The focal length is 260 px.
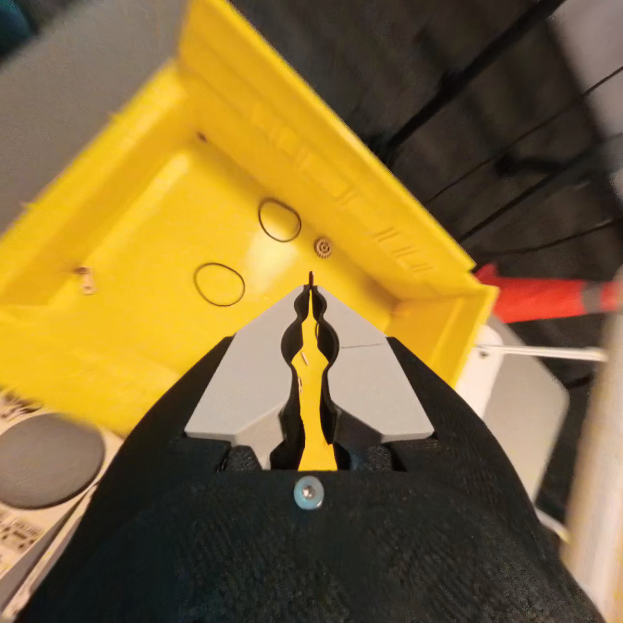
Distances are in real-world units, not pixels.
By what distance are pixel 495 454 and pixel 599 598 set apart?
201 mm

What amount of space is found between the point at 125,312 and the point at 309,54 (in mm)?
1263

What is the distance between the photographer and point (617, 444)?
166 mm

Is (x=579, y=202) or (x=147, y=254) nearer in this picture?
(x=147, y=254)

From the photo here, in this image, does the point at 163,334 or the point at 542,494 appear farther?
the point at 542,494

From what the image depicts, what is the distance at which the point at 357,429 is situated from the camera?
0.220 feet

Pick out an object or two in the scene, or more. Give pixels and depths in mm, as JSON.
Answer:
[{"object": "small wooden gear", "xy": [322, 248], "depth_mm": 268}, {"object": "yellow bin", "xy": [337, 141], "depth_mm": 171}, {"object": "small wooden link", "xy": [86, 279], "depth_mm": 192}]

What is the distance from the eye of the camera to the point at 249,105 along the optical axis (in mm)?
179

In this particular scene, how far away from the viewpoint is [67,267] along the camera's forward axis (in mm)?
183

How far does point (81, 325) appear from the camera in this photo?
0.193 meters

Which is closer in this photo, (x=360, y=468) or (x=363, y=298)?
(x=360, y=468)

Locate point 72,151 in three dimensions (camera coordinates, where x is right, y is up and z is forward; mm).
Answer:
(-179, 120, 196)

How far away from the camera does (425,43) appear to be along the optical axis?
119.7 centimetres

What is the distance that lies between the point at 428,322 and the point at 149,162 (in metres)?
0.272

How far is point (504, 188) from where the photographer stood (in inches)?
55.17

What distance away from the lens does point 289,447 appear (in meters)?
0.230

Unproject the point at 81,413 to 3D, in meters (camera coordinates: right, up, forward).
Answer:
(-0.104, -0.046, 0.119)

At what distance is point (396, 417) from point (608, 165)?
132.3 cm
